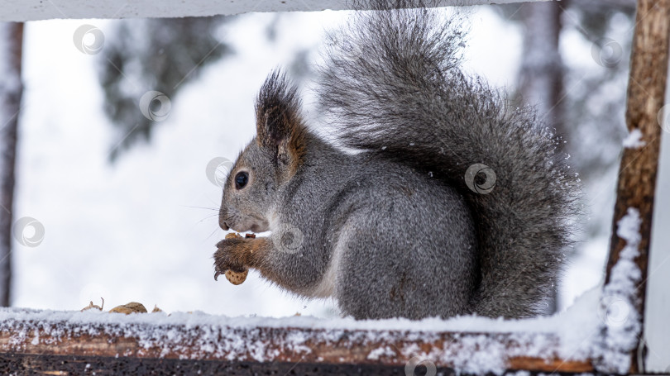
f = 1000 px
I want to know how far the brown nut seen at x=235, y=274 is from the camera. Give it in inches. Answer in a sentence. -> Along the camera's viewing axis, the brown nut seen at x=235, y=274 is 21.0 inches out.
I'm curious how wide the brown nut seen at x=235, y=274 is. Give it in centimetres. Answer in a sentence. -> The real width of the brown nut seen at x=235, y=274 is roughly 1.1 centimetres.
